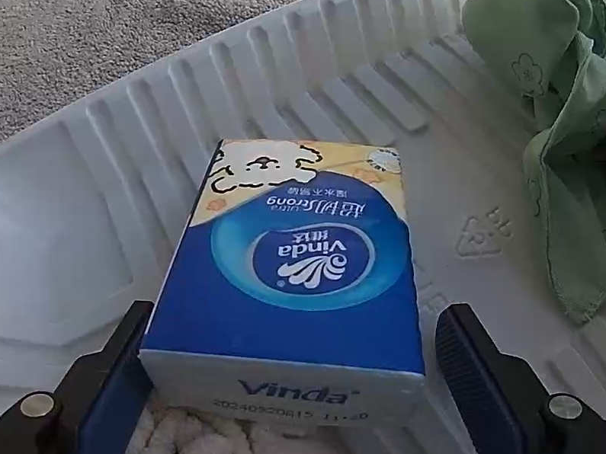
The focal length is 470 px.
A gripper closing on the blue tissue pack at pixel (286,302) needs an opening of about 5.0cm.
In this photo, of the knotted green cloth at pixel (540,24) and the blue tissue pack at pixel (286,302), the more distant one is the knotted green cloth.
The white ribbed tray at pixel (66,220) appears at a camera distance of 15.0cm.
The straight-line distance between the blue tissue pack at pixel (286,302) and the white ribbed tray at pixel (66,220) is 10.1cm.
